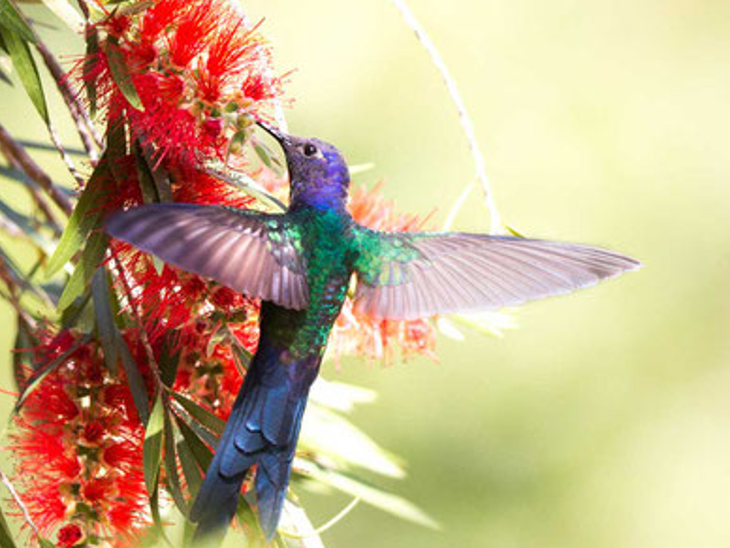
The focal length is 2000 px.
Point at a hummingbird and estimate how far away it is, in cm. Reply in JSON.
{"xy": [317, 296], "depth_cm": 64.1}
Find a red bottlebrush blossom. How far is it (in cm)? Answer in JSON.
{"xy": [81, 452], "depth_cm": 61.4}
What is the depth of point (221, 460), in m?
0.60
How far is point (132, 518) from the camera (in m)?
0.64
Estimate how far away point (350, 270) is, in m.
0.66
